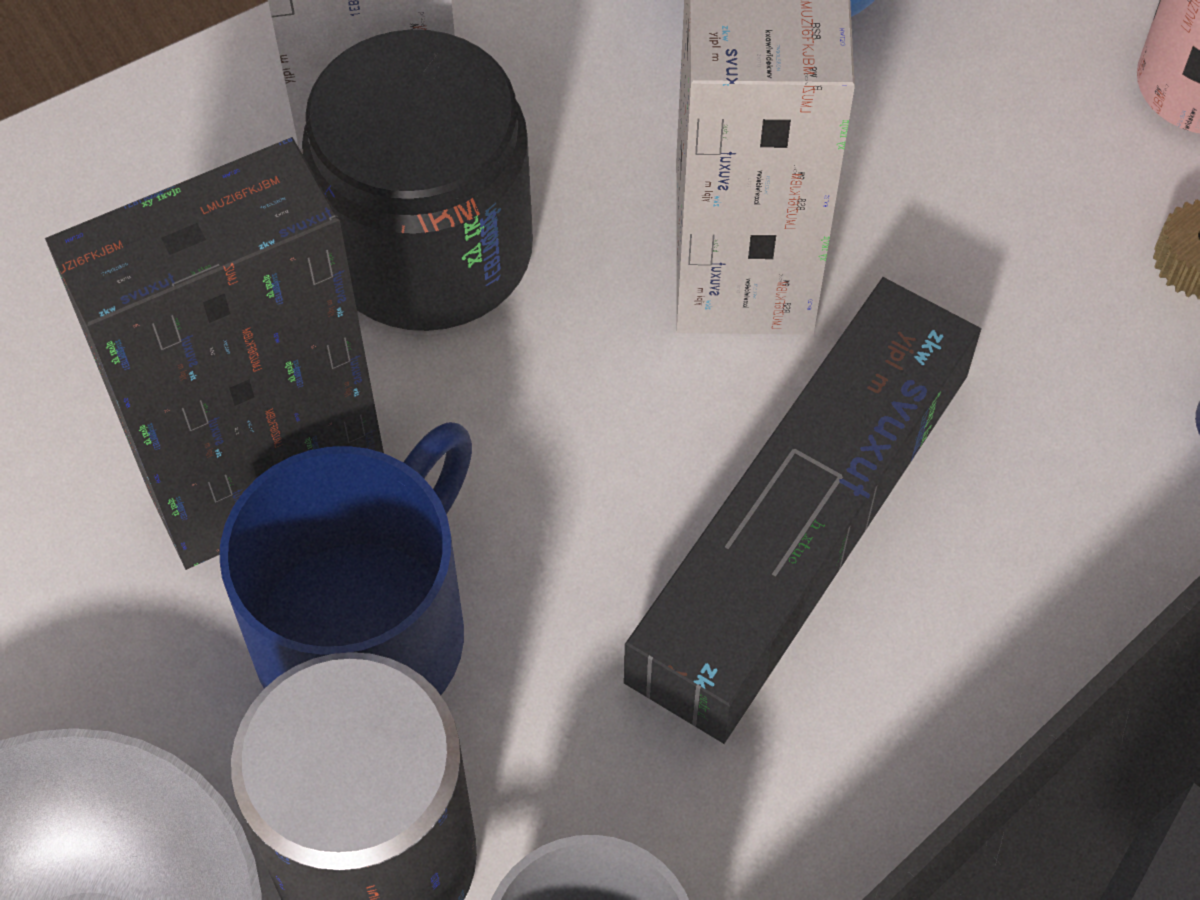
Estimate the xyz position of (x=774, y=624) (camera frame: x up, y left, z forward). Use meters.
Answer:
(-0.064, -0.064, 0.776)

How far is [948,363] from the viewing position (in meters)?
0.83

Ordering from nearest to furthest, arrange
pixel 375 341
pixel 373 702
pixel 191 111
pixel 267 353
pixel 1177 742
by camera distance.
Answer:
pixel 373 702 < pixel 267 353 < pixel 1177 742 < pixel 375 341 < pixel 191 111

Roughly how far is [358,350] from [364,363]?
0.01 metres

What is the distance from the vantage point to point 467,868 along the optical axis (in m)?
0.75

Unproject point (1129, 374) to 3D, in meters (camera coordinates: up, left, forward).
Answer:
(0.031, -0.219, 0.874)

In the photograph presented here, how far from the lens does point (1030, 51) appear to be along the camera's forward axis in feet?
3.13

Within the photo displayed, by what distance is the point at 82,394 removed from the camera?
870 millimetres

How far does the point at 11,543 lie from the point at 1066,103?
1.617 feet

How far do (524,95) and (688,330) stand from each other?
0.473 feet

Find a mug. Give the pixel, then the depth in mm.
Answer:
(350, 558), 829 mm

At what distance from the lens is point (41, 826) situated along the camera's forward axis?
0.76m

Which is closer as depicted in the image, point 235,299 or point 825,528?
point 235,299

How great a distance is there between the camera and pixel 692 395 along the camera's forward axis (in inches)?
34.22

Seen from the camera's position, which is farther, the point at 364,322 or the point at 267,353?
the point at 364,322

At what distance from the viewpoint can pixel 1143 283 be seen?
895 millimetres

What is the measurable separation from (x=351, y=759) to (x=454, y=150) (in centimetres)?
25.3

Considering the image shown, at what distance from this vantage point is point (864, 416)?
2.686 ft
